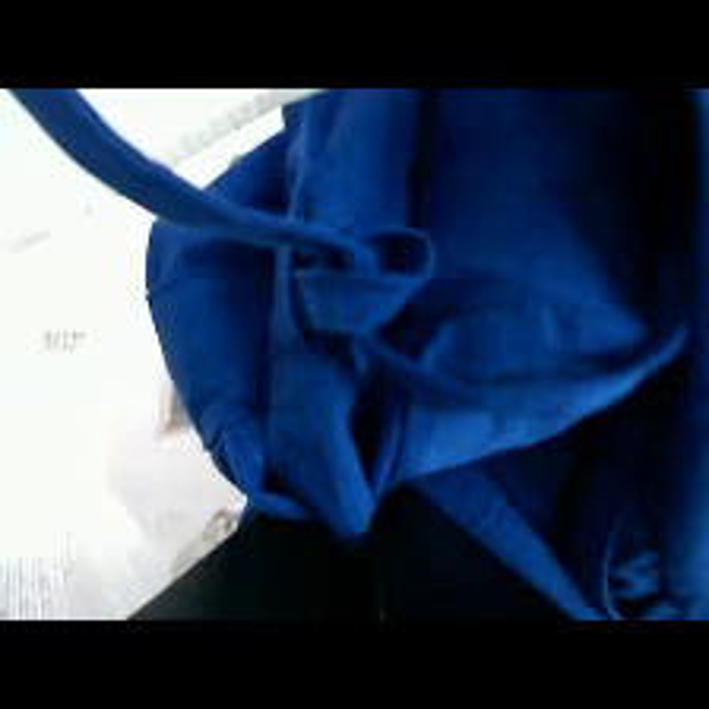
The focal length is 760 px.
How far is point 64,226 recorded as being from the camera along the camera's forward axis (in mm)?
133

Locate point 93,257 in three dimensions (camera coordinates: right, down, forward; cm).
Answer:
(-4.3, -2.0, 13.7)

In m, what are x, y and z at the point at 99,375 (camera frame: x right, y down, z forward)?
(-0.045, 0.002, 0.149)

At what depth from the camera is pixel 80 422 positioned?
153 mm

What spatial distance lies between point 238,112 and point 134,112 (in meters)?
0.019

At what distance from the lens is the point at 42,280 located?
5.32 inches

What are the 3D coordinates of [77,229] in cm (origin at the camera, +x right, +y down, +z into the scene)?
(-4.5, -2.4, 13.4)

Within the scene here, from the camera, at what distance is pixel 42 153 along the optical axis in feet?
0.410

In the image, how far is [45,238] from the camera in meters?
0.132

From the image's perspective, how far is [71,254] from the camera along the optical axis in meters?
0.136

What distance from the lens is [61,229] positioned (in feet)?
0.435

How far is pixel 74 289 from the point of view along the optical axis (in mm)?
138

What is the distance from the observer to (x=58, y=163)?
5.00 inches
